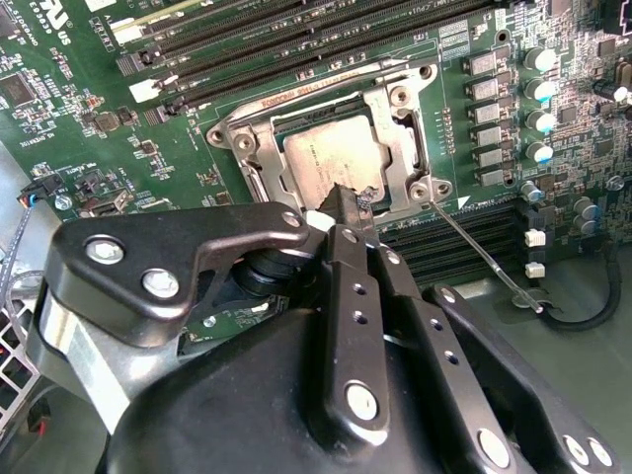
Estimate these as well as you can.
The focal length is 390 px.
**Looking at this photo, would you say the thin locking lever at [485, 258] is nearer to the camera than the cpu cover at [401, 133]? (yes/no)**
no

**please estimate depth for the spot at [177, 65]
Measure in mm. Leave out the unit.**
155

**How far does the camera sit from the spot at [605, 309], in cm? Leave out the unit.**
17.8

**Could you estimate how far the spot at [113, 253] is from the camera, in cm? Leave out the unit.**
7.1

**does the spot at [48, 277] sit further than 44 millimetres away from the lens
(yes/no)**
yes

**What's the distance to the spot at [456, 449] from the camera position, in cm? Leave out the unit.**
6.5

